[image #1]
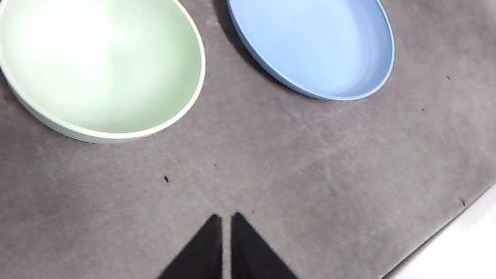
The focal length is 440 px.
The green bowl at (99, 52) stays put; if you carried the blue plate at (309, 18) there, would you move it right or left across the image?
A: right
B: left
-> B
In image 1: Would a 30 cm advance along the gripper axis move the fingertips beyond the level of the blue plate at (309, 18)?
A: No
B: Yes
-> A
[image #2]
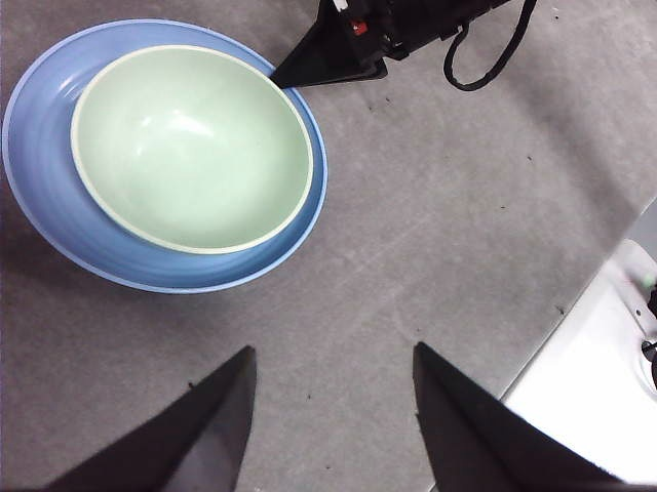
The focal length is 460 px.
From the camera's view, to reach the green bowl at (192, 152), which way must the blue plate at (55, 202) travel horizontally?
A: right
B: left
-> A
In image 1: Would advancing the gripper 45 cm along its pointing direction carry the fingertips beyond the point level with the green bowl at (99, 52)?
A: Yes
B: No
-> A
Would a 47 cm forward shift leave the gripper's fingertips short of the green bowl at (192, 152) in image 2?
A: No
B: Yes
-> A
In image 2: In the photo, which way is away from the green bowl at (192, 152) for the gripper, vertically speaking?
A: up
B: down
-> B
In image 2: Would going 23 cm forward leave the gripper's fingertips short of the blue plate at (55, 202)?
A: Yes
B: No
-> B
